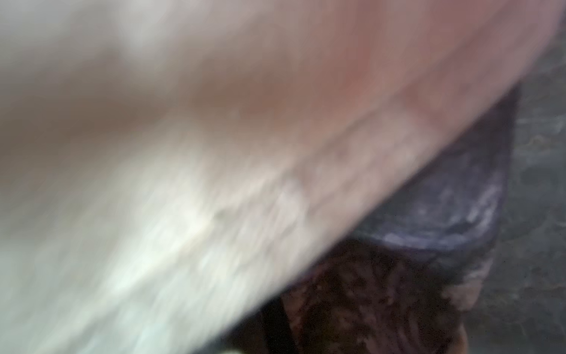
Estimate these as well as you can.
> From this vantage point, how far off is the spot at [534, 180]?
16.9 centimeters
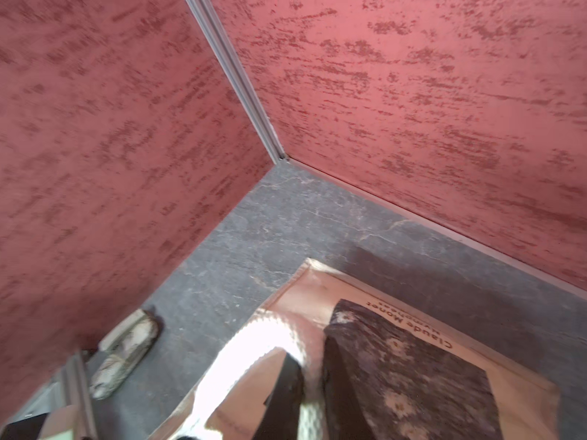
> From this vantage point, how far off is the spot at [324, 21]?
35.5 centimeters
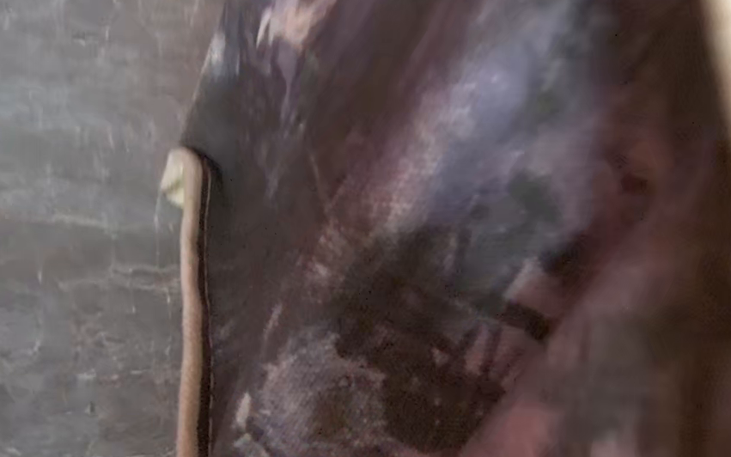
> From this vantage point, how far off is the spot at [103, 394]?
19.2 centimeters
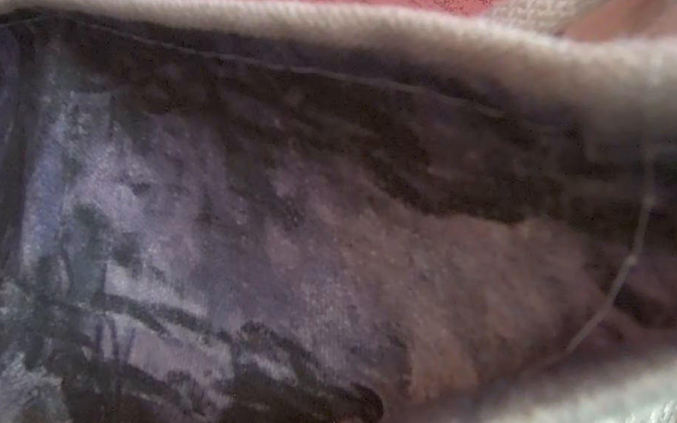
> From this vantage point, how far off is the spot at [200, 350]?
12.4 centimeters
